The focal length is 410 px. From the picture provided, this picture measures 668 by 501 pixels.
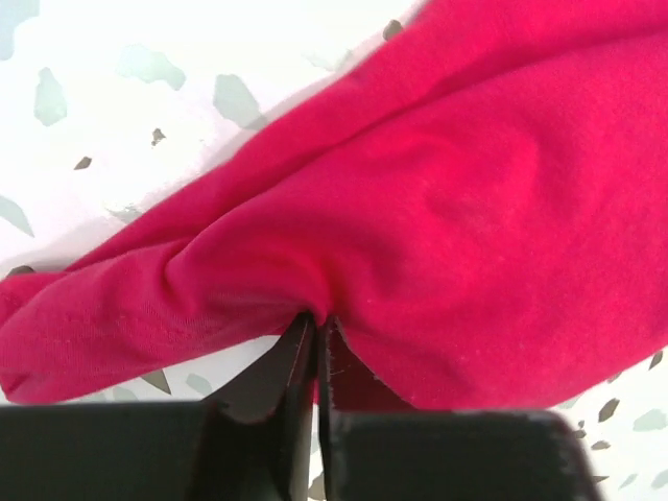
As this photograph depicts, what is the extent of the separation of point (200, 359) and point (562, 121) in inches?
5.90

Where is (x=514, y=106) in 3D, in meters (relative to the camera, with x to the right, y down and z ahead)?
(0.054, -0.046, 0.127)

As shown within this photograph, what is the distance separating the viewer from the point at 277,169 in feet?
0.421

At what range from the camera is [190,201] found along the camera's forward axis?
127 mm

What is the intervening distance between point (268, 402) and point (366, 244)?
0.239ft

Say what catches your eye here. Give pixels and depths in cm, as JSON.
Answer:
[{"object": "cloth", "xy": [418, 240], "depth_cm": 13.5}]

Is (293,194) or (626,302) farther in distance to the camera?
(626,302)

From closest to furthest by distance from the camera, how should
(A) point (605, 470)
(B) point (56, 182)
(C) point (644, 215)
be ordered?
(B) point (56, 182), (C) point (644, 215), (A) point (605, 470)

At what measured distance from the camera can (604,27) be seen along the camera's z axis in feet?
0.413

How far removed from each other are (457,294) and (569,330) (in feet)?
0.169

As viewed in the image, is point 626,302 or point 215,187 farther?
point 626,302

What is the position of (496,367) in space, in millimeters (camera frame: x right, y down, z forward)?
(62, 45, 160)

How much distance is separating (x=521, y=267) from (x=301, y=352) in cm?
9.2

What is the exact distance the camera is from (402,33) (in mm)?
118

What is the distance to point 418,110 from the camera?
0.415 feet

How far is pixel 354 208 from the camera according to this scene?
5.08 inches

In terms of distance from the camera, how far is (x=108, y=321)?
0.418 feet

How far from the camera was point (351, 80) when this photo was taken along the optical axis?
121 millimetres
